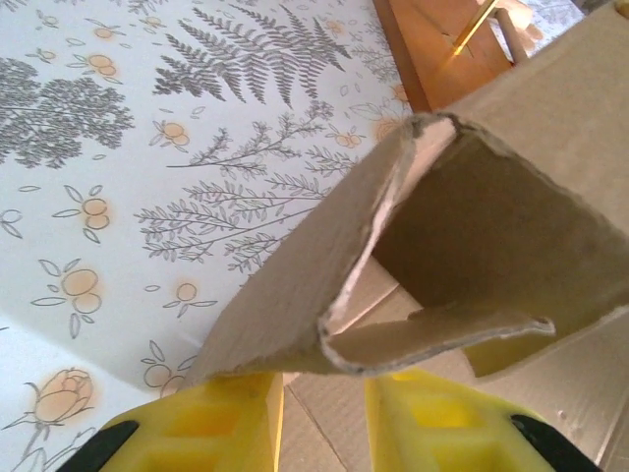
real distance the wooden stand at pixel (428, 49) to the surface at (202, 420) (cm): 32.8
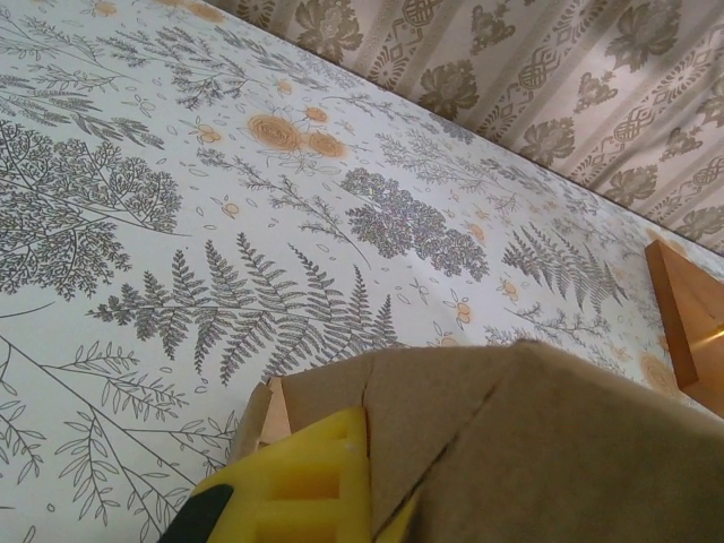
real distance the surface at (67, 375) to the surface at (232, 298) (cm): 7.8
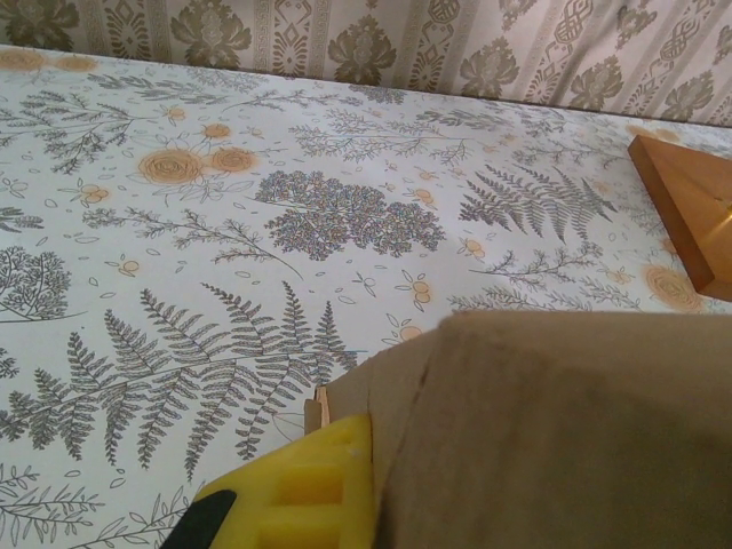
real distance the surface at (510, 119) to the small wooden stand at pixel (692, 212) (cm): 19.0
